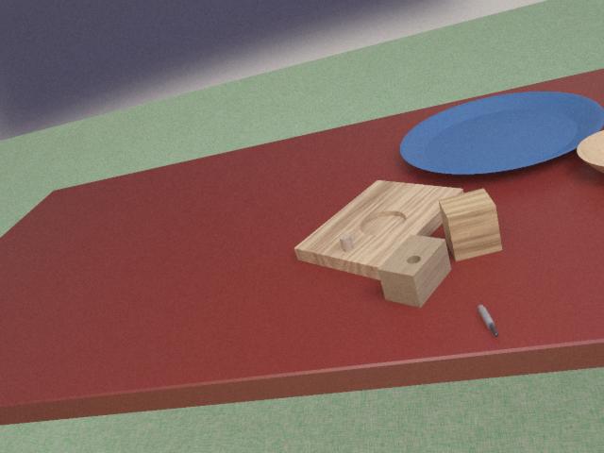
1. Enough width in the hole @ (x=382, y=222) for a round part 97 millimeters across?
nope
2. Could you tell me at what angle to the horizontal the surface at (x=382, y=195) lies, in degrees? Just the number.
0
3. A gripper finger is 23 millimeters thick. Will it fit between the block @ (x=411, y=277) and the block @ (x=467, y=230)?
nope
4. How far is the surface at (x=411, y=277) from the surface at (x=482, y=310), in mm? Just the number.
69
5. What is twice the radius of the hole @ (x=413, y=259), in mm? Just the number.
13
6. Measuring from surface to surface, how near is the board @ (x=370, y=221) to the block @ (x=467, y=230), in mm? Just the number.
25
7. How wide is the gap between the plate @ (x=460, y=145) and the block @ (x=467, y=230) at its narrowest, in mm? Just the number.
102
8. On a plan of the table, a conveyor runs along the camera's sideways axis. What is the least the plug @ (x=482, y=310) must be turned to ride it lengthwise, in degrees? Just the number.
86
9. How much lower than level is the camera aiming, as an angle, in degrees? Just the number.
27
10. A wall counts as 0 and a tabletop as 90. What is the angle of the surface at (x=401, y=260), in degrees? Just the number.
89
